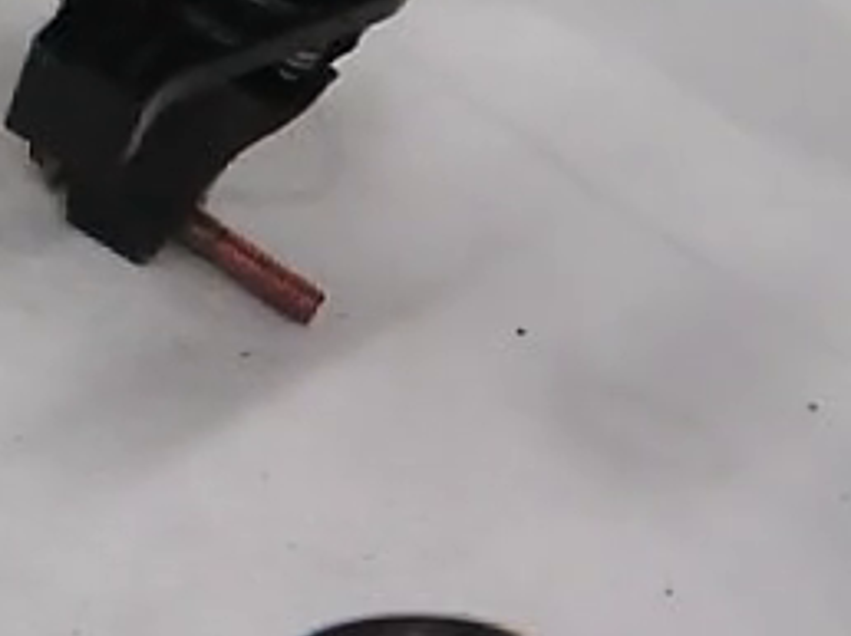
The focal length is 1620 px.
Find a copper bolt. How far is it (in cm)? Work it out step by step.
Position in the image: (282, 288)
Endpoints: (186, 225), (315, 311)
Size in the image = √((315 − 186)² + (311 − 225)²) = 155 px
Physical size ≈ 3.4 cm
Depth = focal length × physical size / size in the image = 1620 × 3.4 / 155 = 35.5 cm
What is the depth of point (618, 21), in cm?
53.9
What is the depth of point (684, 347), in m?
0.420
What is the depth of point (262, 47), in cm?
28.7
